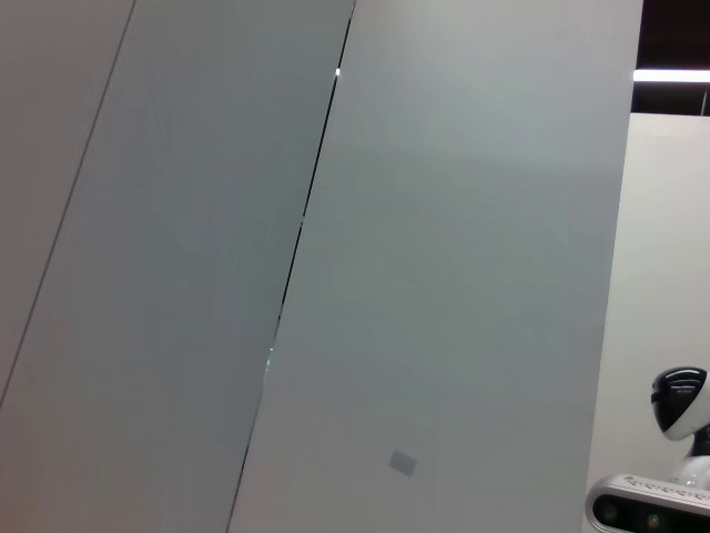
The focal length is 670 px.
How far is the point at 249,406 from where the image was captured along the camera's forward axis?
843 mm

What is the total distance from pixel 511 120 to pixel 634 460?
1.672m

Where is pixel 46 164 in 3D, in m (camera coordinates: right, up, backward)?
(-0.225, 0.078, -0.508)

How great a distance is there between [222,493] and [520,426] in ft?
1.174

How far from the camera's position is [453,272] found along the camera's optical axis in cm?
83.4

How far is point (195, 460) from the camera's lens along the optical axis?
74.3cm

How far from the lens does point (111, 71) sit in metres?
0.560

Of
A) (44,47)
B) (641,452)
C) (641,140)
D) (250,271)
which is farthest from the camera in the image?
(641,140)

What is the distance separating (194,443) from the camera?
73.6cm

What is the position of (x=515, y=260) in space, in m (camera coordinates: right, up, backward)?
(0.202, 0.012, -0.817)

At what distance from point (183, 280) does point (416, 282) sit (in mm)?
300

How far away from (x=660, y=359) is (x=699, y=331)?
15.2cm

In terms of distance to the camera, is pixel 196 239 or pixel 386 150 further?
pixel 386 150

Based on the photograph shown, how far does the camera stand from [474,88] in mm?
897

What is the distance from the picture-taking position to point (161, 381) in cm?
66.6

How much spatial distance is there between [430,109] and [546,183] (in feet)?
0.611

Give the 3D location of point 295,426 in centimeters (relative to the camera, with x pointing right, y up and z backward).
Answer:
(-6.4, -19.4, -83.4)

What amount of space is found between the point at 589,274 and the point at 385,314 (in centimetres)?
24.5

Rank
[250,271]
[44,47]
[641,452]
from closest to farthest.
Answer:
[44,47] → [250,271] → [641,452]

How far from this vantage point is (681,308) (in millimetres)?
2246

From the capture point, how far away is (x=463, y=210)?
854 millimetres

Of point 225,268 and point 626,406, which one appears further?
point 626,406
